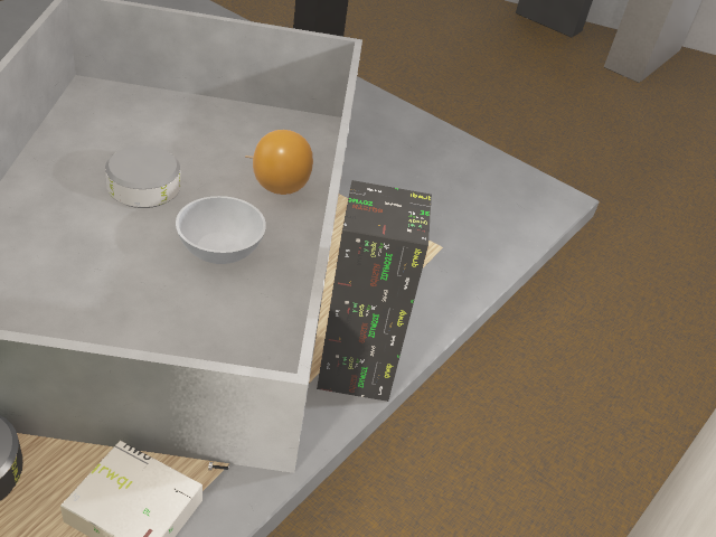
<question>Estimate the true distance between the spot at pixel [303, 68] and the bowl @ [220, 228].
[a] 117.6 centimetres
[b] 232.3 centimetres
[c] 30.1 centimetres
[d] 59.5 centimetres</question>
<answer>c</answer>
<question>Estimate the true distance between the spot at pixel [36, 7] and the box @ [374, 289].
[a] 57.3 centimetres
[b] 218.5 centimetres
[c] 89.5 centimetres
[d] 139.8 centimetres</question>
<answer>c</answer>
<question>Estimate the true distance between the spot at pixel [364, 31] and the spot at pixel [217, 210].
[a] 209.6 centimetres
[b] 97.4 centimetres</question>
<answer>a</answer>
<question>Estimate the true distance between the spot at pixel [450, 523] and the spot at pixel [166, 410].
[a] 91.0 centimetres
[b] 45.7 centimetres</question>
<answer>a</answer>
